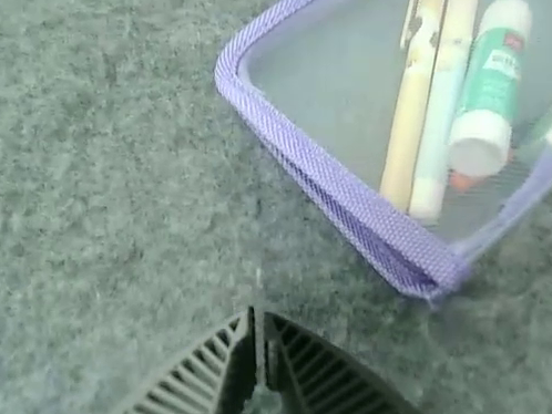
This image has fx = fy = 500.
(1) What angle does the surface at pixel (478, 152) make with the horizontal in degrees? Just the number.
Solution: 84
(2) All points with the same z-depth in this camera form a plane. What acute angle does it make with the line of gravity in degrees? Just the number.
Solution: 65
